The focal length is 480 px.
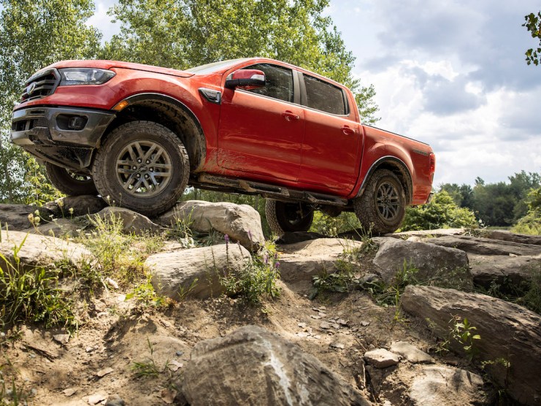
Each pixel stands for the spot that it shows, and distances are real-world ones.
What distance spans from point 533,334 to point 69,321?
3.51 meters

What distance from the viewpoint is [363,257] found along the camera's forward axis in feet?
18.2

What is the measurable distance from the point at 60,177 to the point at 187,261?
2.84m

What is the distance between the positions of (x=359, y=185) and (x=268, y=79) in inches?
81.4

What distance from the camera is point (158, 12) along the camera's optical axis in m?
22.3

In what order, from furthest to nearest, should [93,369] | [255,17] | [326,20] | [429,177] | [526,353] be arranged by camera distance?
1. [326,20]
2. [255,17]
3. [429,177]
4. [526,353]
5. [93,369]

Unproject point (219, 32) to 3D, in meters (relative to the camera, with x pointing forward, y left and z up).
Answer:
(21.34, 2.27, 7.55)

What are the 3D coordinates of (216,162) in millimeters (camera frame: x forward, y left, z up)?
(5392, 607, 454)

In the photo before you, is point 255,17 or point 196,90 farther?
point 255,17

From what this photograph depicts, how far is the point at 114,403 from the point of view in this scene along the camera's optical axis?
2.60 meters

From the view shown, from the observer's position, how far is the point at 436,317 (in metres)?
4.16

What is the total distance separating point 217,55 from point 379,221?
617 inches

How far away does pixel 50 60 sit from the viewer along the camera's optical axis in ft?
72.9

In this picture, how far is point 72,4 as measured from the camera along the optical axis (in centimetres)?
2372

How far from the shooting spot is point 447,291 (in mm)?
4393

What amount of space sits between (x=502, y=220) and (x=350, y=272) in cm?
8447

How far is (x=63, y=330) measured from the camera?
3.21 meters

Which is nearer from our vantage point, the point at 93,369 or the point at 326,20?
the point at 93,369

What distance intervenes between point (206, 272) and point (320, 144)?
299 centimetres

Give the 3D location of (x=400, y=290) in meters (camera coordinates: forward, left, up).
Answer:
(4.83, -1.26, -0.86)

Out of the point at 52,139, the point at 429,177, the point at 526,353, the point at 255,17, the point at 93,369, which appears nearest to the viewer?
the point at 93,369

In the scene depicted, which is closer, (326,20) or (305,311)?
(305,311)

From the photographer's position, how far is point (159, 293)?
3.66m
